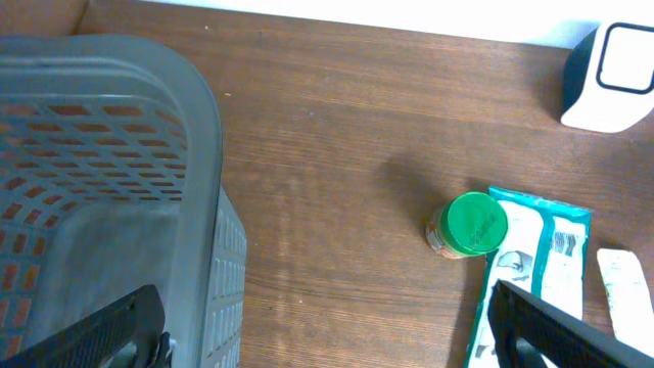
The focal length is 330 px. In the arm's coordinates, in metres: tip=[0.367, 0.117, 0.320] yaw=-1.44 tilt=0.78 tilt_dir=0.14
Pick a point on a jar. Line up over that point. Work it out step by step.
Jar: at (468, 223)
Where the gripper would land: (327, 296)
Gap right in the picture ~ 0.150 m
Gap up in the picture ~ 0.076 m
Picture right, in the arm's axes = (cos(yaw), sin(yaw)) = (cos(-1.44), sin(-1.44)) = (0.130, -0.991)
Picture up, in the arm's axes = (-sin(yaw), cos(yaw)) = (0.991, 0.130)
Move = gap right * picture right + gap up * picture up = 0.150 * (0.130, -0.991) + 0.076 * (0.991, 0.130) = (0.095, -0.139) m
New position = tip + move = (0.367, 0.117) + (0.095, -0.139) = (0.462, -0.022) m
Length of the move = sqrt(0.095**2 + (-0.139)**2) = 0.168 m
Already lined up (within 0.02 m)? 0.168 >= 0.02, so no
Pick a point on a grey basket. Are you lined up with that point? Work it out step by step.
Grey basket: at (119, 220)
Where the gripper would land: (327, 296)
Gap right in the picture ~ -0.264 m
Gap up in the picture ~ 0.086 m
Picture right, in the arm's axes = (cos(yaw), sin(yaw)) = (cos(-1.44), sin(-1.44)) = (0.130, -0.991)
Picture up, in the arm's axes = (-sin(yaw), cos(yaw)) = (0.991, 0.130)
Move = gap right * picture right + gap up * picture up = -0.264 * (0.130, -0.991) + 0.086 * (0.991, 0.130) = (0.051, 0.273) m
New position = tip + move = (0.367, 0.117) + (0.051, 0.273) = (0.418, 0.390) m
Length of the move = sqrt(0.051**2 + 0.273**2) = 0.278 m
Lined up (within 0.02 m)? 0.278 >= 0.02, so no
